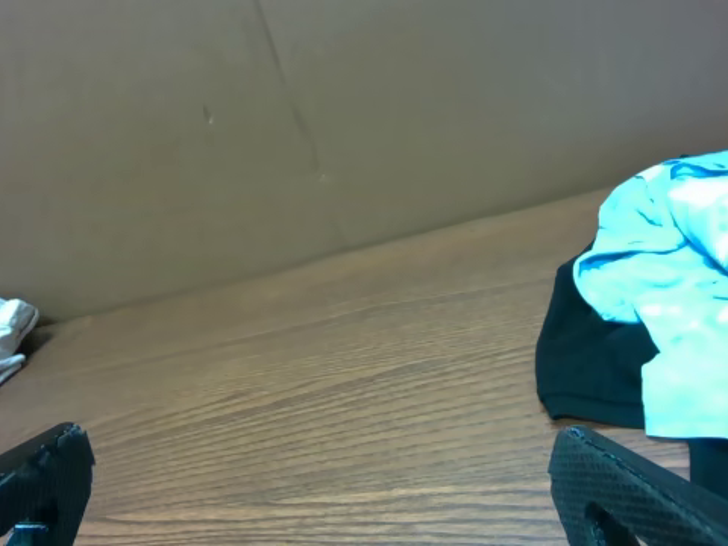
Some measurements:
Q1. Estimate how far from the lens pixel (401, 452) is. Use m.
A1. Approx. 0.332 m

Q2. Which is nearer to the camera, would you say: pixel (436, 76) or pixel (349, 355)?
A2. Pixel (349, 355)

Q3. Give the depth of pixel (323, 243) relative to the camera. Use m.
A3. Approx. 0.644 m

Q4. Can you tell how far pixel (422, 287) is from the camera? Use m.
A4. Approx. 0.514 m

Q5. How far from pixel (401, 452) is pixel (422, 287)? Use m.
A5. Approx. 0.213 m

